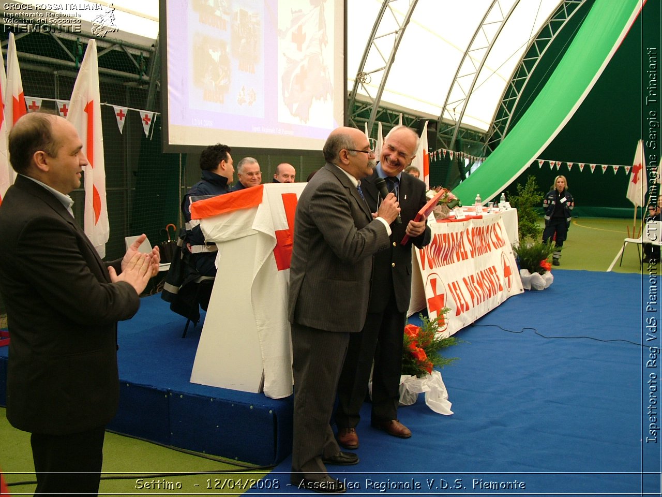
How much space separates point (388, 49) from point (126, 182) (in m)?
9.44

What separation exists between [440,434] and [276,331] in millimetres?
1097

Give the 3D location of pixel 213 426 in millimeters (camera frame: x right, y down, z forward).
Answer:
(-587, 887, 2820)

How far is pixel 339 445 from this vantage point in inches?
114

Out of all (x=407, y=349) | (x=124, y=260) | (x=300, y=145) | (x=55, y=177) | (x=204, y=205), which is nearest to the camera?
(x=55, y=177)

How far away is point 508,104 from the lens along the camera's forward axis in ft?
69.6

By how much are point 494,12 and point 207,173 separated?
15.0 m

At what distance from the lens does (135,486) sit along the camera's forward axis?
253cm

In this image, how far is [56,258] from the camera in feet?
4.86

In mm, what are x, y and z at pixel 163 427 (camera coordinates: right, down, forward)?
(-874, 933, 2943)

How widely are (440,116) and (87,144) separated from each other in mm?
14298

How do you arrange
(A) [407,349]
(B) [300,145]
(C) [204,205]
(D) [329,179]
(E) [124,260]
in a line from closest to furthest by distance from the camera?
1. (E) [124,260]
2. (D) [329,179]
3. (C) [204,205]
4. (A) [407,349]
5. (B) [300,145]

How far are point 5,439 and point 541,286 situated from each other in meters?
6.19

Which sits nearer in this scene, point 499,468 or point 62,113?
point 499,468

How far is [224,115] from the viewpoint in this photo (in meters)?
4.53

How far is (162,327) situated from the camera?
442 cm

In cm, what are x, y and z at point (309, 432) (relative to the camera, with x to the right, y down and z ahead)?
(-10, 80, 246)

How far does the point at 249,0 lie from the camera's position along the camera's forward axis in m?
4.75

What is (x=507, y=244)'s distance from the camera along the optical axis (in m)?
7.25

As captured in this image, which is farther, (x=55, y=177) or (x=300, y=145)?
(x=300, y=145)

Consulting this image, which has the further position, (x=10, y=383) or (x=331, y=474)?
(x=331, y=474)

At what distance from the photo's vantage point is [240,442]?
9.09 feet

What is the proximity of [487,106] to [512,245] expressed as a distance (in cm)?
1417
